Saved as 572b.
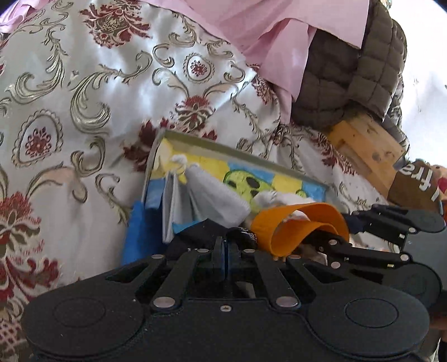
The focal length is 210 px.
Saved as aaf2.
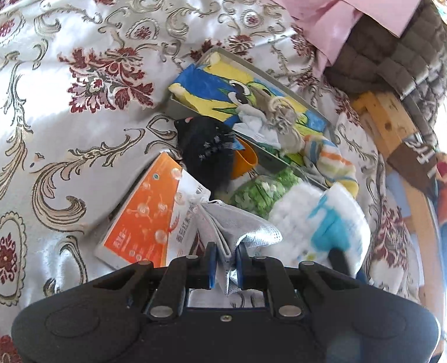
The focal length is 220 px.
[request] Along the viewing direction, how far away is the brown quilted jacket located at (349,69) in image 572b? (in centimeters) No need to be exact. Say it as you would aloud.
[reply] Forty-eight centimetres.
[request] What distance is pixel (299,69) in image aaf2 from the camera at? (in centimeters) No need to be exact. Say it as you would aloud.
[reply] Fifty-five centimetres.
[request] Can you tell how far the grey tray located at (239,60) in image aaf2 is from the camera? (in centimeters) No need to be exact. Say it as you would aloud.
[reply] Forty-five centimetres.
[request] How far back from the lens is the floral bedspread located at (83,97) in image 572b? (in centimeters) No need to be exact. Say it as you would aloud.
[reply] Nineteen centimetres.
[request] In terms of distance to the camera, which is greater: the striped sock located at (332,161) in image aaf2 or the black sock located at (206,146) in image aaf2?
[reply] The striped sock.
